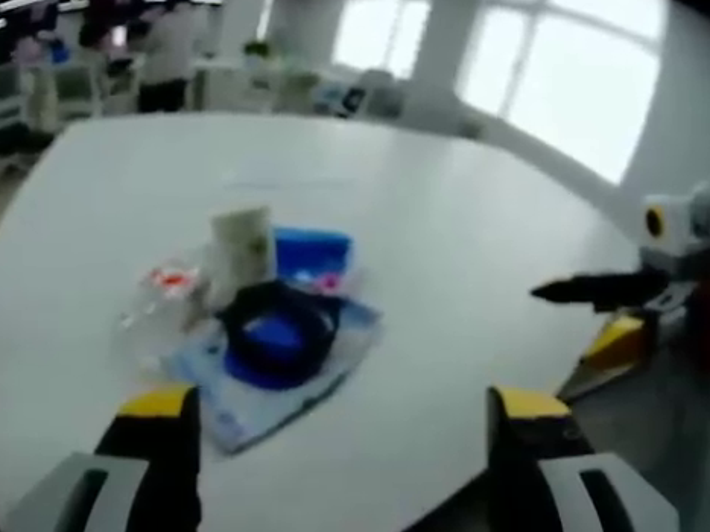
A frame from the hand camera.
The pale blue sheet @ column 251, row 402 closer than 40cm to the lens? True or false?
True
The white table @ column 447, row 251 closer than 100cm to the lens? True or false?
True
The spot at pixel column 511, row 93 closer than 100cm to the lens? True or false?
False
